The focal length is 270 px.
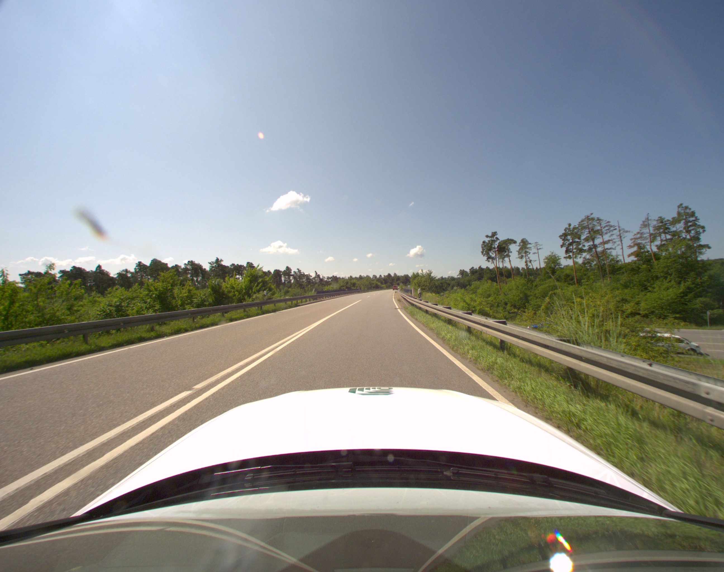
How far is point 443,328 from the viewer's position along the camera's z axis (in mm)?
8676

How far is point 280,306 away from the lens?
19.9 metres

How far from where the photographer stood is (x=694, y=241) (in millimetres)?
57696

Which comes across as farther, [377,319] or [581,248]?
[581,248]

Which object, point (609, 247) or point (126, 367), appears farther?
point (609, 247)

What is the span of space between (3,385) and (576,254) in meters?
83.6

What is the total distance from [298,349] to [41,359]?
534cm

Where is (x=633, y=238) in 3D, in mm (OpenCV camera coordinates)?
(70158, -11988, 71256)

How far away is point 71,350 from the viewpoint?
6.55m

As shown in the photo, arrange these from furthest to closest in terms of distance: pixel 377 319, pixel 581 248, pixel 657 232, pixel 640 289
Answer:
pixel 657 232
pixel 581 248
pixel 640 289
pixel 377 319

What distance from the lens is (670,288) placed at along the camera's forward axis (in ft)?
160

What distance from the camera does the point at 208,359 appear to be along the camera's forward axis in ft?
19.1

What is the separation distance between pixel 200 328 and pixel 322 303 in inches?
584

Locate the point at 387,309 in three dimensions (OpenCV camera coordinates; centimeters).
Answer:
(133, 163, 1751)

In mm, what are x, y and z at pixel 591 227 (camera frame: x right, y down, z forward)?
(58594, -14582, 70671)

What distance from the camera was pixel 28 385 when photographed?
14.7ft

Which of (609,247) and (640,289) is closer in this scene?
(640,289)

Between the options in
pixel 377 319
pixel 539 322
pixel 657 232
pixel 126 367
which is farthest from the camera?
pixel 657 232

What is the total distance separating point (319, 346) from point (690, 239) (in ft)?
286

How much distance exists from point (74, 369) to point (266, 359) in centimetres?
367

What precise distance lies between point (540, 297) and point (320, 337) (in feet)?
219

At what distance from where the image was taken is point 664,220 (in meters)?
73.1

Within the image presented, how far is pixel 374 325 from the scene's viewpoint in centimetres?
1051
